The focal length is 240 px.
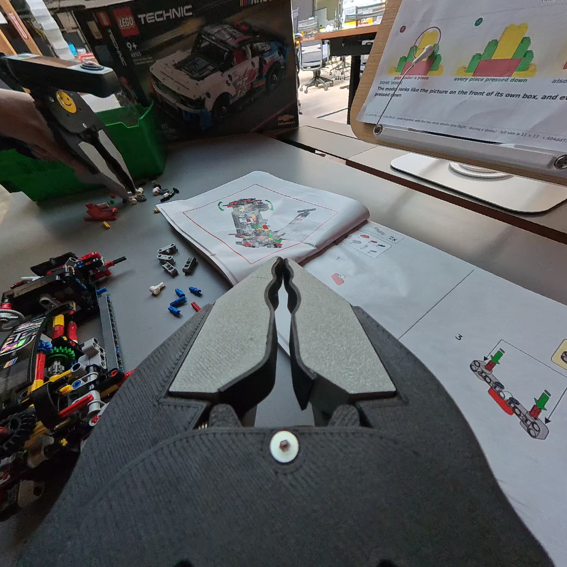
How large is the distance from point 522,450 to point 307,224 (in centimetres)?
25.1

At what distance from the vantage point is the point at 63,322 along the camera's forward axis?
23.5 cm

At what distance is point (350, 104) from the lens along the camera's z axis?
2.097m

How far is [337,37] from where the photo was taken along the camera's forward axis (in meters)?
1.740

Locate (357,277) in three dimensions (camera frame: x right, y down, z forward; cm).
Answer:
(7.3, -0.6, 23.5)

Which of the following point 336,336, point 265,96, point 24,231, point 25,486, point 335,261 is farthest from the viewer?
point 265,96

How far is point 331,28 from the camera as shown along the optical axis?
4.340 metres

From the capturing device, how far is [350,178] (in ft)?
1.297

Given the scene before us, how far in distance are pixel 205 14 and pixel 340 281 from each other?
664 millimetres

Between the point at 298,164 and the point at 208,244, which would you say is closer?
the point at 208,244

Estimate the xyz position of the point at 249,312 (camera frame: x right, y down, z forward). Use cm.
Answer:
(-1.3, 1.1, 9.2)

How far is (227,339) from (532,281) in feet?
0.903

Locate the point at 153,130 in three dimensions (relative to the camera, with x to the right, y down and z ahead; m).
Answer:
(-0.284, -0.334, 0.518)

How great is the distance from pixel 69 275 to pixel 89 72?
10.31 inches

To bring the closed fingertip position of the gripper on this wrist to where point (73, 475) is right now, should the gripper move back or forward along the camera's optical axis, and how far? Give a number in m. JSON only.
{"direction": "back", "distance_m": 0.103}

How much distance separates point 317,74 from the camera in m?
4.536

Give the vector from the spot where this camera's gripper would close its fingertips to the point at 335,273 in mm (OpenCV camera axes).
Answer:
(53, 3, 90)

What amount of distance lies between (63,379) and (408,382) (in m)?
0.185

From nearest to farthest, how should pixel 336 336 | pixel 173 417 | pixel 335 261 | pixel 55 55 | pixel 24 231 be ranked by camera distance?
pixel 173 417, pixel 336 336, pixel 335 261, pixel 24 231, pixel 55 55

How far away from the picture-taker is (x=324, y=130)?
59.2 cm

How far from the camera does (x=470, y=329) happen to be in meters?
0.186

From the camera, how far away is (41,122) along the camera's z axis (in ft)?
1.069

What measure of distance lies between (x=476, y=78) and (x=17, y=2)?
6177mm

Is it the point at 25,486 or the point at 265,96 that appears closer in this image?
the point at 25,486

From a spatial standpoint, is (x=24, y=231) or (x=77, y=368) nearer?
(x=77, y=368)

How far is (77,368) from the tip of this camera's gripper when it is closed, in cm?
17.7

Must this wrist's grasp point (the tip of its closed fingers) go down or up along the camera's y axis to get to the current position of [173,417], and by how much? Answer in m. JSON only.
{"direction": "down", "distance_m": 0.047}
